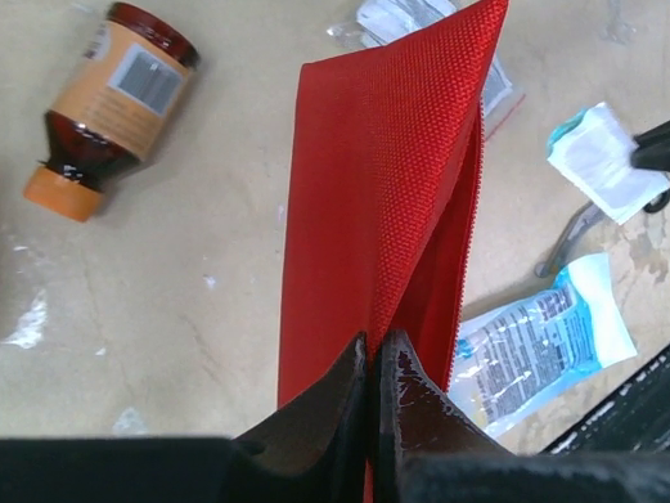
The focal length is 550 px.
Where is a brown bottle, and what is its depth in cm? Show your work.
Location: (106, 116)
Endpoints: (51, 208), (164, 22)
Size in the image = √((164 − 51)² + (208 − 22)²) = 218 px
Actual size ≈ 9.7 cm
Depth = focal length × actual size / size in the image = 550 × 9.7 / 218 = 24.5 cm
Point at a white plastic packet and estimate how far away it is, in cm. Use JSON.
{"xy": [534, 346], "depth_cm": 37.3}
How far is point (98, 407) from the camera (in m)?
0.283
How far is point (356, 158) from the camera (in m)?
0.151
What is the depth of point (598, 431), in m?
0.421
